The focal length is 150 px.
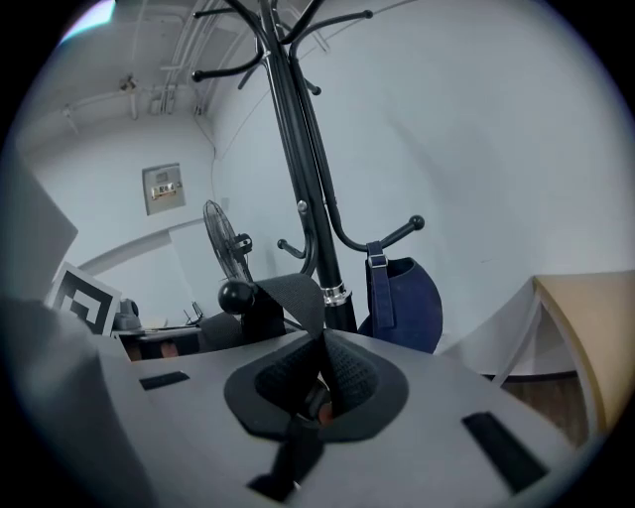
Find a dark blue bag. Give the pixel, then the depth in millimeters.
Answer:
[408,298], 165 millimeters

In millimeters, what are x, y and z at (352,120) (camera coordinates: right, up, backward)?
(159, 652, -577)

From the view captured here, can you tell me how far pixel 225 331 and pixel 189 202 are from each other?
7.052ft

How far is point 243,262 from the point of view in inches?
47.10

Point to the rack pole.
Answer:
(309,198)

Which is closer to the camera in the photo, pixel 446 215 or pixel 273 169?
pixel 446 215

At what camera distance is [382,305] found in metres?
0.164

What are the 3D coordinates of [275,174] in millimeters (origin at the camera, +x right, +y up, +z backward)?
(-334, 610, -1028)

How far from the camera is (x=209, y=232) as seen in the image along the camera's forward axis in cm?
103.1

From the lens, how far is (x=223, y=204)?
1.709 m

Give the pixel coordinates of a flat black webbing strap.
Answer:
(287, 298)

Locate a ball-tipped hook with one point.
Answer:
(235, 296)

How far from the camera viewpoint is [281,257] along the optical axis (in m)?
1.324

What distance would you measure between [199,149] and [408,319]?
2.651m

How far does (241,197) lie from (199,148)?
1159 millimetres

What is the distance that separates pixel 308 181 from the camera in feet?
0.533

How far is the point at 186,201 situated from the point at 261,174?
120.0cm

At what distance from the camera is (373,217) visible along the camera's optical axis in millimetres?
700

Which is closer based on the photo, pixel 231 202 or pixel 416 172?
pixel 416 172

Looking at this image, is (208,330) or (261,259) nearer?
(208,330)

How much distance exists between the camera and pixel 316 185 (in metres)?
0.165
